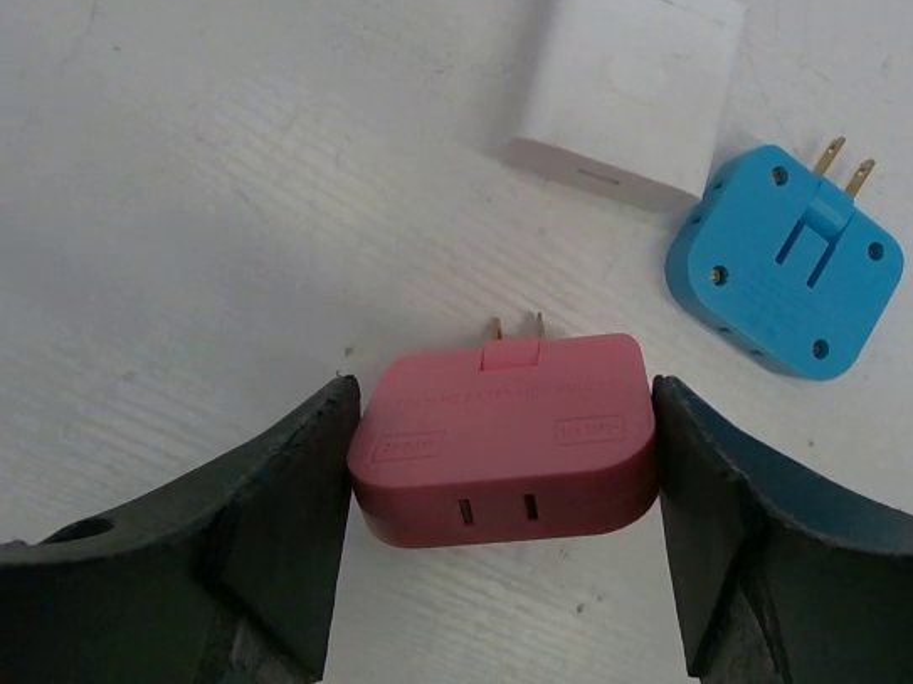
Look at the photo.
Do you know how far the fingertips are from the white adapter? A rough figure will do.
~88 mm.

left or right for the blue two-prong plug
Right.

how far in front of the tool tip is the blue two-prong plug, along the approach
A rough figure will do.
~52 mm.

